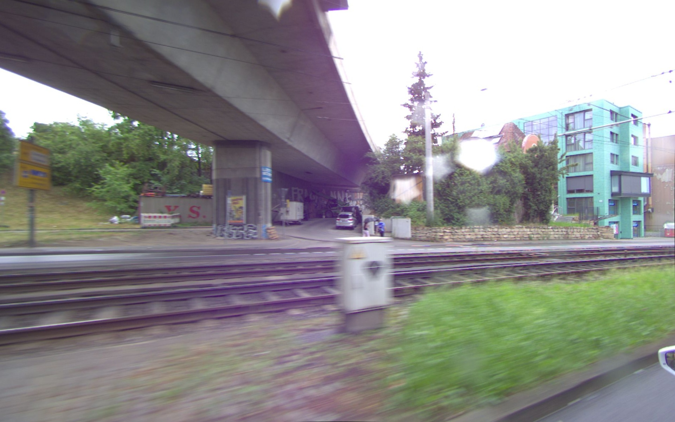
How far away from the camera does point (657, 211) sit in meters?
59.0

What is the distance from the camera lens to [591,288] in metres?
6.24

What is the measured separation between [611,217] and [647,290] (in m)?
53.3

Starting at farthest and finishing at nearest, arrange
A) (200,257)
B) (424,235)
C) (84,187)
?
(84,187) → (424,235) → (200,257)

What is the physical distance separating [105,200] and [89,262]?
84.5 ft

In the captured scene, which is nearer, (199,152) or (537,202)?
(537,202)

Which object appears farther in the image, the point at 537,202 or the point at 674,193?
the point at 674,193

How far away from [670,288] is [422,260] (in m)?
6.05

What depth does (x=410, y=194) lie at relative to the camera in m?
33.9

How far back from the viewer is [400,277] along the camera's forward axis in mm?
8608

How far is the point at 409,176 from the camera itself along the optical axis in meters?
34.1

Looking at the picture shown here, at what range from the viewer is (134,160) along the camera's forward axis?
38.1 m

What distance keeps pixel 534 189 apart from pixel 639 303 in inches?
1288

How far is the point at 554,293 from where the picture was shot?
5.82 meters

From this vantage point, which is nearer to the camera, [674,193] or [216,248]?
[216,248]

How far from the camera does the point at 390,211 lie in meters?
33.8

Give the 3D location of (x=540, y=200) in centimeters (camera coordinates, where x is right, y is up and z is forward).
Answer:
(1979, 122, 3419)

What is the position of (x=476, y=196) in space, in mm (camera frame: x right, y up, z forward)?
(11605, 1378, 29543)

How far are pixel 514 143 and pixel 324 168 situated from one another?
20229 mm

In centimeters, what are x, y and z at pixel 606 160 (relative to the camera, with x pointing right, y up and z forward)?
(3673, 701, 4768)

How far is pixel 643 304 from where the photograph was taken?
5.00 meters

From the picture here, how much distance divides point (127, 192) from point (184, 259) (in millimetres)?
30861

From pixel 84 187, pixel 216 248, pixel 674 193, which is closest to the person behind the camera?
pixel 216 248
